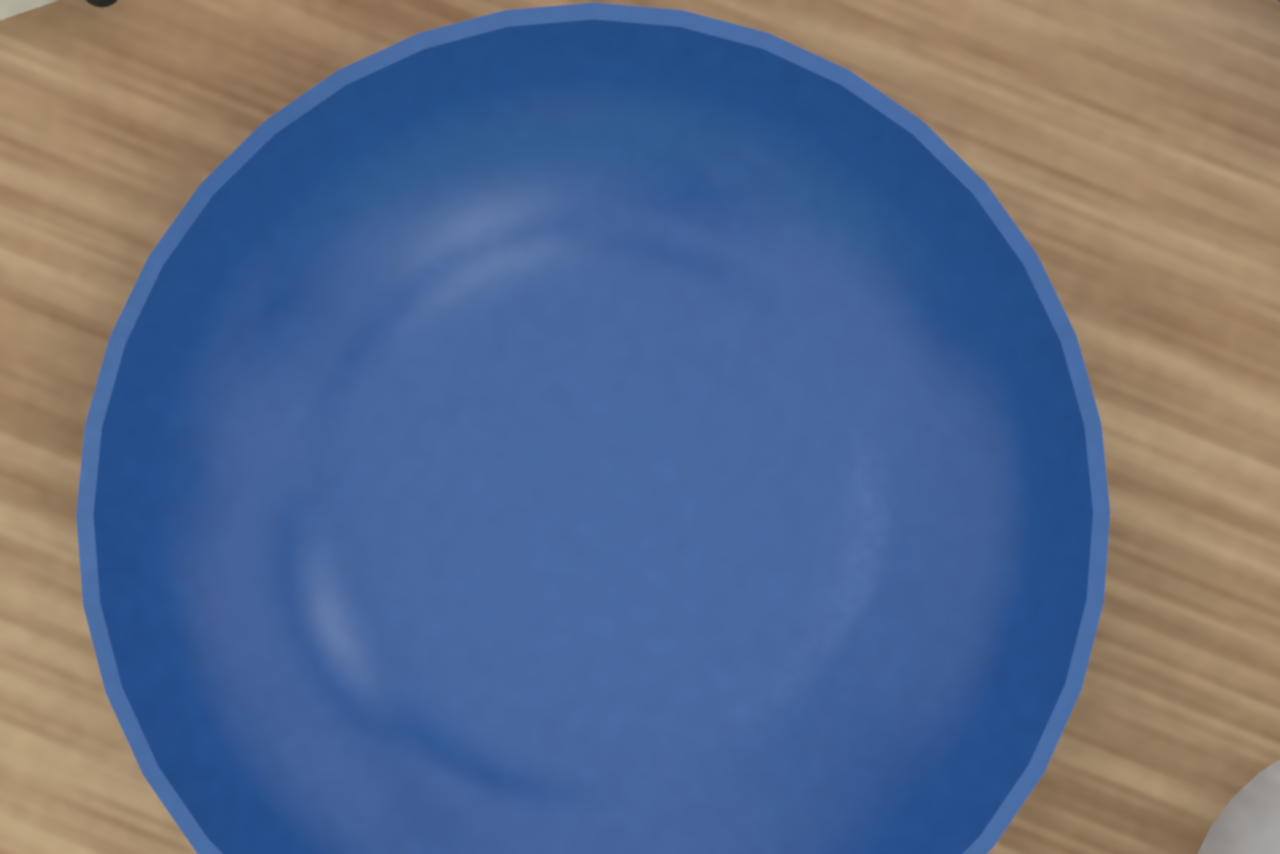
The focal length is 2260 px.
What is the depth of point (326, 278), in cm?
41.9
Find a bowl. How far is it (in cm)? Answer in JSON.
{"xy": [593, 464], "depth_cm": 42.8}
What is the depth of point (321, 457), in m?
0.42
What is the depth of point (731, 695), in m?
0.43
